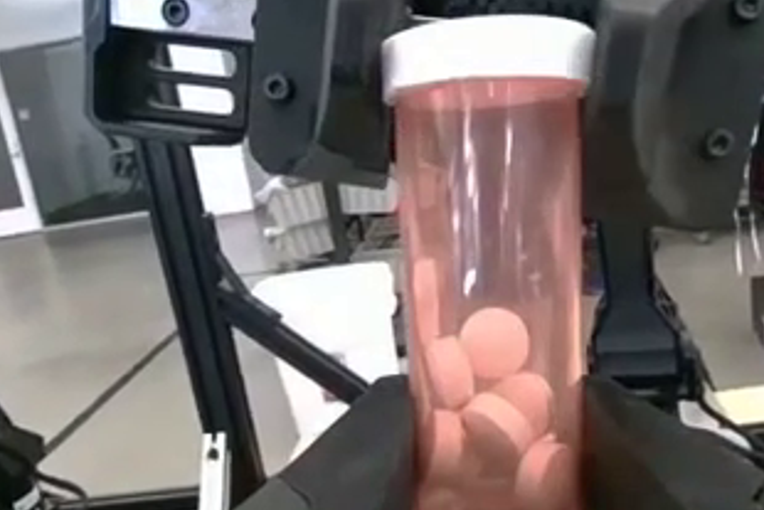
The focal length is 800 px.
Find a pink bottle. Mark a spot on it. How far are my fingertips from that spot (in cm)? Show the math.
Where the fingertips would meet: pixel (489, 406), depth ≈ 10.9 cm
Pink bottle: pixel (484, 72), depth ≈ 9.4 cm
Ahead = object depth - fingertip depth = 9.4 - 10.9 = -1.5 cm
Right of the fingertips ≈ -0.2 cm
Down from the fingertips ≈ -4.2 cm
Straight-line distance = sqrt(ahead^2 + right^2 + down^2) = sqrt((-1.5)^2 + (-0.2)^2 + (-4.2)^2) = 4.5 cm
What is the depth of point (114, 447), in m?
2.944
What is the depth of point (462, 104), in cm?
9.5
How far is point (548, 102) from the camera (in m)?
0.096
